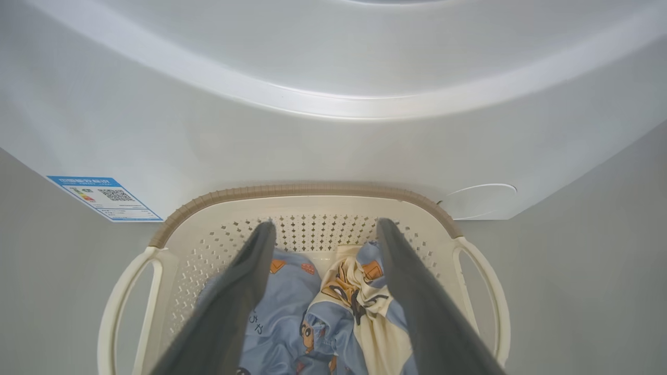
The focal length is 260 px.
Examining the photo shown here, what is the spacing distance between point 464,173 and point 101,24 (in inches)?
11.89

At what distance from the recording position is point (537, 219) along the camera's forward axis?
1.397 ft

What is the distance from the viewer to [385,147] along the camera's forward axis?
0.732ft

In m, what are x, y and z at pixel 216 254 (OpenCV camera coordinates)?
(-0.124, 0.080, 0.280)

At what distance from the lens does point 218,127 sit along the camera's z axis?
0.189m

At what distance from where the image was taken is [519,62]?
0.171 meters

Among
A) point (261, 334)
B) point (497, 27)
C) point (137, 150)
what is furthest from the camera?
point (261, 334)

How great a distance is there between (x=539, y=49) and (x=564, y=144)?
0.113 metres

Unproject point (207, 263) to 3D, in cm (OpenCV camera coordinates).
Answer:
(-13.0, 8.6, 27.0)

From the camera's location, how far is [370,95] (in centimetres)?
19.1

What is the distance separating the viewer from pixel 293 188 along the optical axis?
261 mm

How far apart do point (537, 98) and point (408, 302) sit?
0.619 ft

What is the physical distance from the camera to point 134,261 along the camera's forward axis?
197mm

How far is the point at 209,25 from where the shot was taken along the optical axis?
0.465ft

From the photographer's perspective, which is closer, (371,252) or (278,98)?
(278,98)

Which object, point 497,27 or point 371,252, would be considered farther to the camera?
point 371,252

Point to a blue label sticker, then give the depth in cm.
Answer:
[105,198], 27.2 cm

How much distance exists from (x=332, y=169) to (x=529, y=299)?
0.348 m
